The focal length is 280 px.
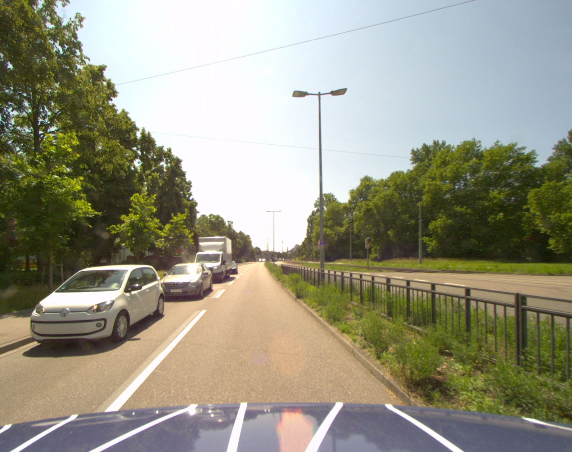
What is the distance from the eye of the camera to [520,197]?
174 feet

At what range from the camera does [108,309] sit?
454 centimetres

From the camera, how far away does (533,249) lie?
54494mm

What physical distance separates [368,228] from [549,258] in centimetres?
2970

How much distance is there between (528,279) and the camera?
20.1 metres

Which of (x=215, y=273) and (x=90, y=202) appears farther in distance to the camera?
(x=90, y=202)

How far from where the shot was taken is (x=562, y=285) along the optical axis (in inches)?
630

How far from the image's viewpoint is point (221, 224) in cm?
6587

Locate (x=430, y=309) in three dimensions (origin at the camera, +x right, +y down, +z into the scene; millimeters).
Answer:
(2596, 1578, 5528)

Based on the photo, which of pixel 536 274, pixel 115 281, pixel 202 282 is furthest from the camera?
pixel 536 274

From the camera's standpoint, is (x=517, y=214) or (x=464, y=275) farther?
(x=517, y=214)

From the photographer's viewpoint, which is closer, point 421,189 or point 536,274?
point 536,274

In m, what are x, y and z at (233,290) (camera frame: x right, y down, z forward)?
(-2.83, 3.39, 14.26)

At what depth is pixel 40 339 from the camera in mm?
3946

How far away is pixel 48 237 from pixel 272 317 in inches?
357

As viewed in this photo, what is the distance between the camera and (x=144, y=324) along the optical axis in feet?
21.3

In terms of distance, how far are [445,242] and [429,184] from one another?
38.1 ft

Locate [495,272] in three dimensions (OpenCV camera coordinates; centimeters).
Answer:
(1683, 406, 2578)

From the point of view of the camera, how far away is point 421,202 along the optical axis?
208 ft

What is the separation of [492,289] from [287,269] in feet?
36.4

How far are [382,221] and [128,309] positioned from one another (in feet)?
231

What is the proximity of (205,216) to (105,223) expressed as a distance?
42405 mm

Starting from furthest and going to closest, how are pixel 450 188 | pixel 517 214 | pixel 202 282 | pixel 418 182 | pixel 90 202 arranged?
pixel 418 182, pixel 450 188, pixel 517 214, pixel 90 202, pixel 202 282
